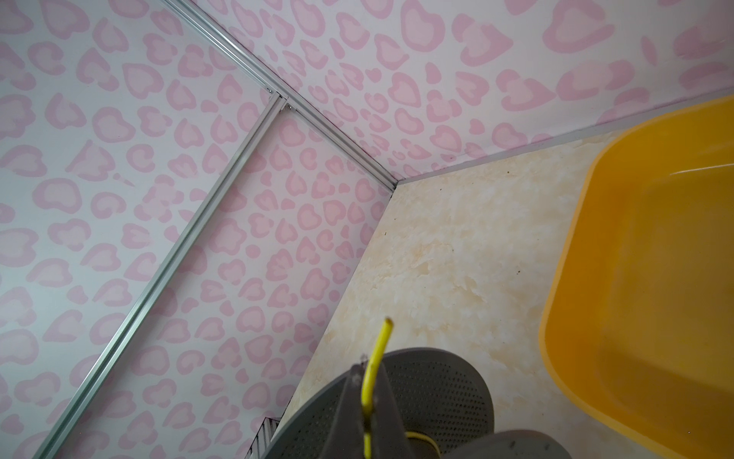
measured depth of the spot at (600, 254)	246 mm
the spot at (177, 309)/the spot at (584, 423) farther from lens	The spot at (177, 309)
estimated depth of the spot at (643, 170)	250 mm
depth of the spot at (77, 409)	521 mm
depth of the spot at (513, 363)	282 mm
the spot at (375, 249) distance from viewpoint	676 mm
